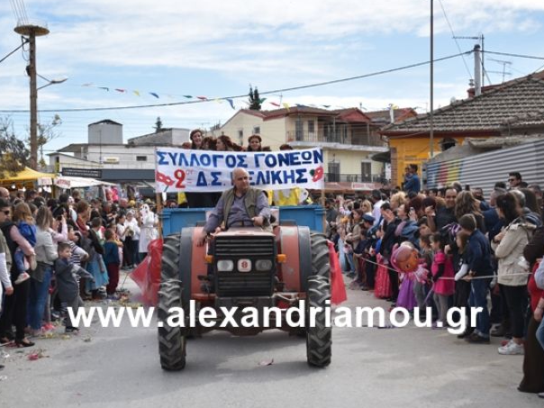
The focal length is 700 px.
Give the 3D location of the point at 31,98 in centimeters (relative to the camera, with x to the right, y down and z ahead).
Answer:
(-871, -381, 2549)

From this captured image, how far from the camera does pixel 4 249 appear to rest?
8946 mm

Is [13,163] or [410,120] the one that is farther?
[410,120]

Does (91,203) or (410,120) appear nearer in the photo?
(91,203)

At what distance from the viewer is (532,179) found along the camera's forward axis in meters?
14.2

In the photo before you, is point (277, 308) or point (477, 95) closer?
point (277, 308)

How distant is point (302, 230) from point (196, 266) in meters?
1.44

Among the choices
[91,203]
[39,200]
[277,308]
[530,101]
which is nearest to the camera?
[277,308]

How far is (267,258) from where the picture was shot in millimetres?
7821

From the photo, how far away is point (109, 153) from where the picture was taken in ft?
256

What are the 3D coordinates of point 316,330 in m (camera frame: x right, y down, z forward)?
(0.49, 1.39, 7.76)

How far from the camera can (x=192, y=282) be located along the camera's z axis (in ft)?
28.2

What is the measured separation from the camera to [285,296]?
8073 mm

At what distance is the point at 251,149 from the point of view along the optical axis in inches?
487

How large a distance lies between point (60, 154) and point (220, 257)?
65.5 metres

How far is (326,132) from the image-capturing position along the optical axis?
6892 cm

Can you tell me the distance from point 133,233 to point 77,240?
8203 millimetres

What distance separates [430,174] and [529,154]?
9.29 metres

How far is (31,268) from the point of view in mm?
9858

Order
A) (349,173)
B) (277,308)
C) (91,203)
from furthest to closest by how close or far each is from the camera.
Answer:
(349,173) → (91,203) → (277,308)

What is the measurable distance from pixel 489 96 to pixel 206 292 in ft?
97.1

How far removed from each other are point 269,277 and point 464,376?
92.5 inches

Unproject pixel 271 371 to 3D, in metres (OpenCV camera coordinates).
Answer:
(-0.01, 1.89, 7.92)
